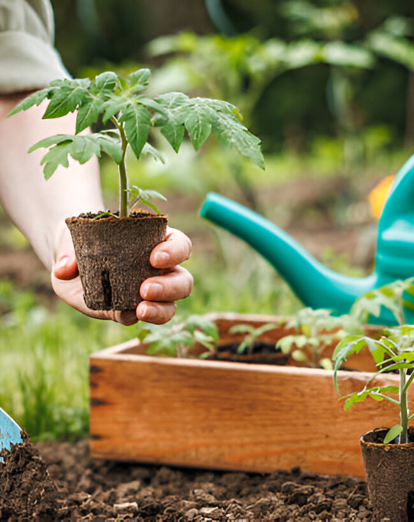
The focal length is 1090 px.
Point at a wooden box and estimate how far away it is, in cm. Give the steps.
Pixel: (228, 411)
Edges: (92, 400), (412, 408)
Span in pixels = sqrt((412 - 92)**2 + (408 - 400)**2) = 320 px
Actual span ~ 25.9 cm
Distance from the camera = focal length * actual span / span in pixels = 1090 * 25.9 / 320 = 88.2 cm
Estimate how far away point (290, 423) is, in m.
0.86
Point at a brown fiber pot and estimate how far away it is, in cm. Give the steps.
Pixel: (115, 257)
Edges: (96, 308), (133, 213)
Span in pixels = sqrt((133 - 96)**2 + (308 - 213)**2) = 102 px
Actual span ~ 6.8 cm
Distance from the camera = focal length * actual span / span in pixels = 1090 * 6.8 / 102 = 72.7 cm
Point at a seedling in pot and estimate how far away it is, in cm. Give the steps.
Pixel: (115, 144)
Edges: (98, 309), (146, 69)
Span in pixels = sqrt((146 - 98)**2 + (309 - 69)**2) = 245 px
Actual span ~ 15.6 cm
Distance from the camera = focal length * actual span / span in pixels = 1090 * 15.6 / 245 = 69.4 cm
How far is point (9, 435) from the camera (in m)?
0.74
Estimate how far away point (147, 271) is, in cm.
72.9
